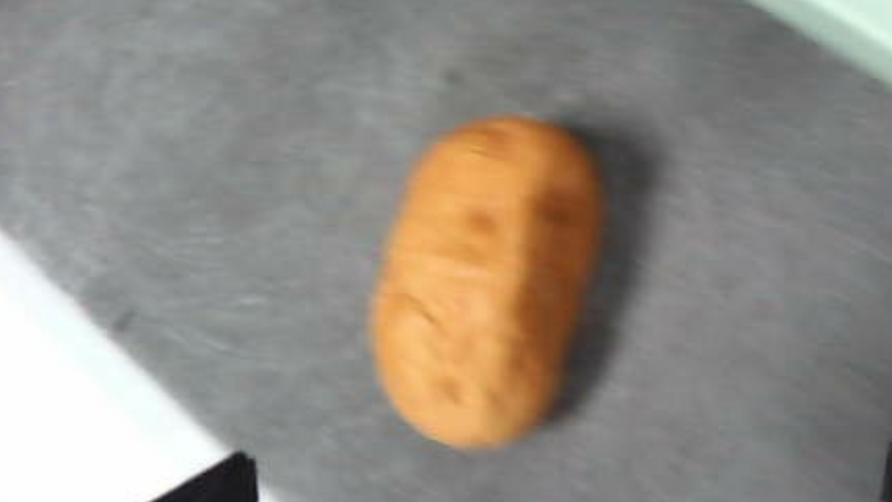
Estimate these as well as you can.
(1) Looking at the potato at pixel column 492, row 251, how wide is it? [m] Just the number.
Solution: 0.055
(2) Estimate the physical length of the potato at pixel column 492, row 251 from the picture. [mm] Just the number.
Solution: 89
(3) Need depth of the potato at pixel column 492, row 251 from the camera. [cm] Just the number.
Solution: 23.9
